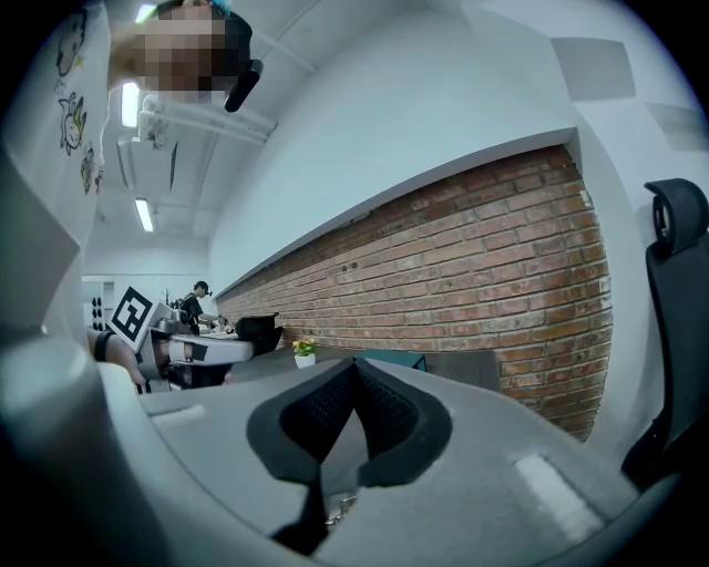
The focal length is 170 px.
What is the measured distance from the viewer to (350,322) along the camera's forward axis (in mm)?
883

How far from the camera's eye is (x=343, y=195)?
0.710 m

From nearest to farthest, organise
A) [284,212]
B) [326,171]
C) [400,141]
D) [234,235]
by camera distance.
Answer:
[400,141], [326,171], [284,212], [234,235]

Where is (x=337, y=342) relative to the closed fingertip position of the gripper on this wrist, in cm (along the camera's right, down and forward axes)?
(-9.4, 31.9, 84.0)

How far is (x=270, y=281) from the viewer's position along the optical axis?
1.443 metres

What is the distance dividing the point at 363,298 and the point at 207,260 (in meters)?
4.505

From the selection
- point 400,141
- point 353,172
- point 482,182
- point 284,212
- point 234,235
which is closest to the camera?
point 482,182

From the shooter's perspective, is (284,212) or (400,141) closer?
(400,141)

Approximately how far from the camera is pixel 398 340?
71.9cm

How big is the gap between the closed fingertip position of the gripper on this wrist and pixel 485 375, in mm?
504

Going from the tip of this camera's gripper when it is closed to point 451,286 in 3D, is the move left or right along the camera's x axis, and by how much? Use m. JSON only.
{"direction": "right", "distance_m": 0.373}

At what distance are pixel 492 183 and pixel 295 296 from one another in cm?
128.4

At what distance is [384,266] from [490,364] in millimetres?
553

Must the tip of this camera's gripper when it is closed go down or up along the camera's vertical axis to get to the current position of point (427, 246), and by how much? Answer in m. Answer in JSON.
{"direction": "up", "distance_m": 0.185}

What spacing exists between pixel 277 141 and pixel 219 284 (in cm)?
246.9

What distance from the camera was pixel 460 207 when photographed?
0.544 m

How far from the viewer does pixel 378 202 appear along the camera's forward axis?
664mm

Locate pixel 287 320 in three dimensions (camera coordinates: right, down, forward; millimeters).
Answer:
(-542, 333, 1286)

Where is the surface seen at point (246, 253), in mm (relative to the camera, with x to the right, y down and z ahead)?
(-1082, -265, 1506)

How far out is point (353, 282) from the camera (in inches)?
33.87

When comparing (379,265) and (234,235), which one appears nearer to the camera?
(379,265)

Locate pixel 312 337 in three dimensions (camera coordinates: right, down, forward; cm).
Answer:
(-28.1, 39.1, 108.5)

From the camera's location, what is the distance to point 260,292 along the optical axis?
1597 millimetres

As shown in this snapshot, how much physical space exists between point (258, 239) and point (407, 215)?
1223 mm

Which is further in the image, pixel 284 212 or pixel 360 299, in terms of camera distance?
pixel 284 212

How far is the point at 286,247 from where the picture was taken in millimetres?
1034

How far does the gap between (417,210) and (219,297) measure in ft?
13.501
